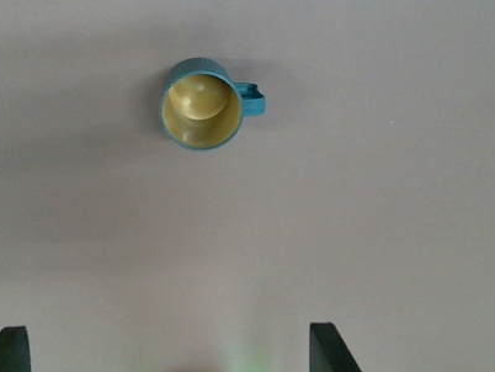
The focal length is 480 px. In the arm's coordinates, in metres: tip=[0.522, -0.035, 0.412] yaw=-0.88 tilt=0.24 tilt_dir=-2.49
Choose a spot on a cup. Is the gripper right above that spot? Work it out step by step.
Cup: at (205, 105)
Spot straight below the gripper: (191, 86)
Gap right in the image: about 0.015 m
Gap up in the image: about -0.023 m
Image right, in the arm's axes = (cos(yaw), sin(yaw)) = (cos(-0.88), sin(-0.88)) = (0.637, -0.771)
Image up, in the arm's axes = (-sin(yaw), cos(yaw)) = (0.771, 0.637)
Move = gap right * image right + gap up * image up = 0.015 * (0.637, -0.771) + (-0.023) * (0.771, 0.637) = (-0.008, -0.026) m
Target = tip + move = (0.522, -0.035) + (-0.008, -0.026) = (0.514, -0.061) m
Length of the move = sqrt((-0.008)^2 + (-0.026)^2) = 0.027 m
Lined up (within 0.02 m)? 0.027 >= 0.02, so no
